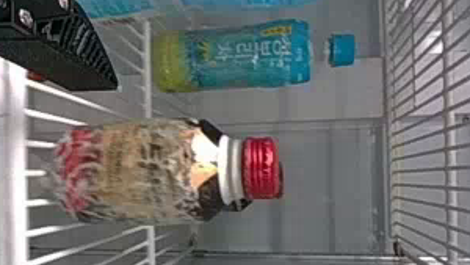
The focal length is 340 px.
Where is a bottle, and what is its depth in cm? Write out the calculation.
Pixel: (148, 171)
Edge pixels: (52, 172), (281, 172)
Size in pixels = 281 − 52 = 229 px
Physical size ≈ 13.3 cm
Depth = focal length × physical size / size in pixels = 340 × 13.3 / 229 = 19.7 cm
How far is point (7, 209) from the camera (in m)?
0.175
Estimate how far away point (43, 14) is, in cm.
11.9
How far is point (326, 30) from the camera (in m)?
0.502
